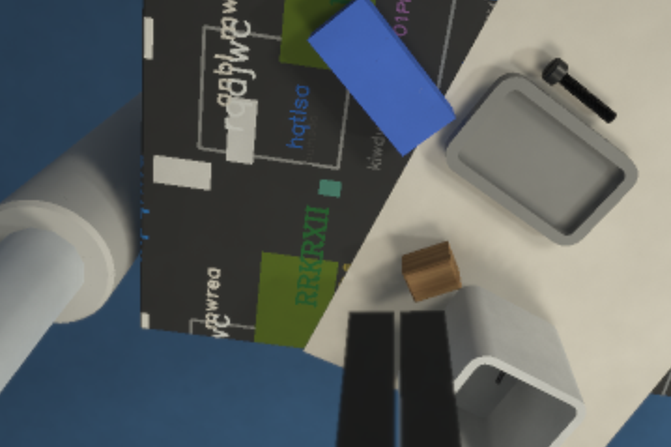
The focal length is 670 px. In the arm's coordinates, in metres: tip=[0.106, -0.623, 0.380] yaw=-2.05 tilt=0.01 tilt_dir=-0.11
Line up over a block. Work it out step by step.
Block: pixel (382, 73)
Spot straight below the gripper: (396, 18)
Offset right in the picture ≈ -0.008 m
Offset up in the picture ≈ -0.027 m
Picture right, in the arm's axes = (cos(yaw), sin(yaw)) = (cos(-2.05), sin(-2.05)) = (-0.461, -0.887)
Picture up, in the arm's axes = (-sin(yaw), cos(yaw)) = (0.887, -0.461)
Move = offset right × picture right + offset up × picture up = -0.008 × (-0.461, -0.887) + (-0.027) × (0.887, -0.461) = (-0.020, 0.020) m
Goal = tip + move = (0.106, -0.623) + (-0.020, 0.020) = (0.086, -0.603) m
Length of the move = √((-0.020)² + 0.020²) = 0.028 m
Lined up before the move (within 0.02 m)? 0.028 ≥ 0.02, so no
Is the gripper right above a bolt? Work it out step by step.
Bolt: pixel (576, 88)
Spot straight below the gripper: (396, 18)
Offset right in the picture ≈ 0.103 m
Offset up in the picture ≈ -0.039 m
Picture right, in the arm's axes = (cos(yaw), sin(yaw)) = (cos(-2.05), sin(-2.05)) = (-0.461, -0.887)
Picture up, in the arm's axes = (-sin(yaw), cos(yaw)) = (0.887, -0.461)
Move = offset right × picture right + offset up × picture up = 0.103 × (-0.461, -0.887) + (-0.039) × (0.887, -0.461) = (-0.082, -0.073) m
Goal = tip + move = (0.106, -0.623) + (-0.082, -0.073) = (0.024, -0.696) m
Length of the move = √((-0.082)² + (-0.073)²) = 0.110 m
Lined up (within 0.02 m)? 0.110 ≥ 0.02, so no
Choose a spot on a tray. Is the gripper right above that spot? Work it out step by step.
Tray: pixel (539, 159)
Spot straight below the gripper: (396, 18)
Offset right in the picture ≈ 0.087 m
Offset up in the picture ≈ -0.085 m
Picture right, in the arm's axes = (cos(yaw), sin(yaw)) = (cos(-2.05), sin(-2.05)) = (-0.461, -0.887)
Picture up, in the arm's axes = (-sin(yaw), cos(yaw)) = (0.887, -0.461)
Move = offset right × picture right + offset up × picture up = 0.087 × (-0.461, -0.887) + (-0.085) × (0.887, -0.461) = (-0.116, -0.038) m
Goal = tip + move = (0.106, -0.623) + (-0.116, -0.038) = (-0.010, -0.661) m
Length of the move = √((-0.116)² + (-0.038)²) = 0.122 m
Lined up (within 0.02 m)? 0.122 ≥ 0.02, so no
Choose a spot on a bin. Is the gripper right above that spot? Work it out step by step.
Bin: pixel (507, 408)
Spot straight below the gripper: (396, 18)
Offset right in the picture ≈ 0.077 m
Offset up in the picture ≈ -0.269 m
Picture right, in the arm's axes = (cos(yaw), sin(yaw)) = (cos(-2.05), sin(-2.05)) = (-0.461, -0.887)
Picture up, in the arm's axes = (-sin(yaw), cos(yaw)) = (0.887, -0.461)
Move = offset right × picture right + offset up × picture up = 0.077 × (-0.461, -0.887) + (-0.269) × (0.887, -0.461) = (-0.274, 0.056) m
Goal = tip + move = (0.106, -0.623) + (-0.274, 0.056) = (-0.168, -0.567) m
Length of the move = √((-0.274)² + 0.056²) = 0.280 m
Lined up (within 0.02 m)? 0.280 ≥ 0.02, so no
